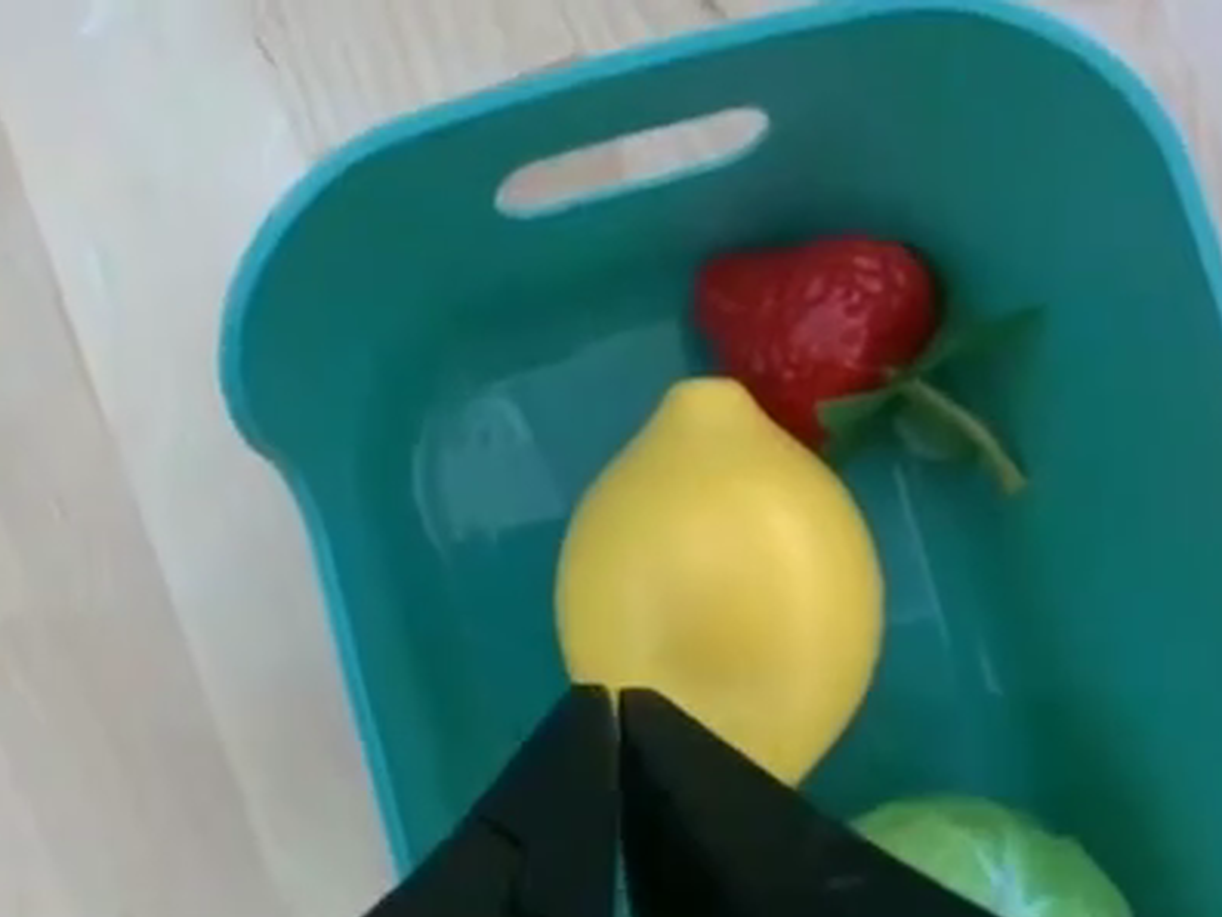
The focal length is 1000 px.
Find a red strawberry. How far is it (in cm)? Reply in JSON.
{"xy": [819, 313], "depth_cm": 13.5}
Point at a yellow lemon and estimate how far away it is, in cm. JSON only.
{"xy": [717, 569], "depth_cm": 11.9}
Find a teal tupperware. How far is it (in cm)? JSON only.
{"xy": [1115, 690], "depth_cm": 13.3}
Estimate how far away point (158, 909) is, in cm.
16.1
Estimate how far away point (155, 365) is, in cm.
16.5
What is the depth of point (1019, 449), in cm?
13.7
